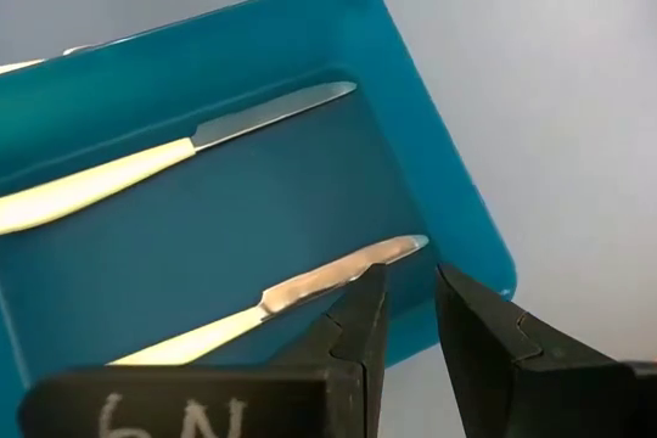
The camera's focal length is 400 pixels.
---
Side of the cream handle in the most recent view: left.
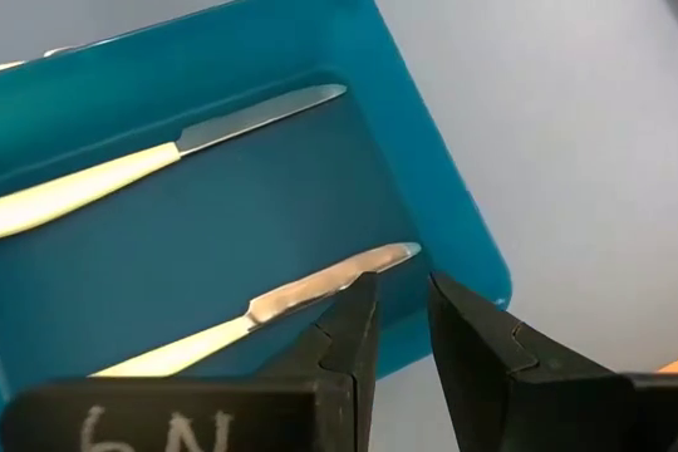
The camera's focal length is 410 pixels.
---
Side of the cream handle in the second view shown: left.
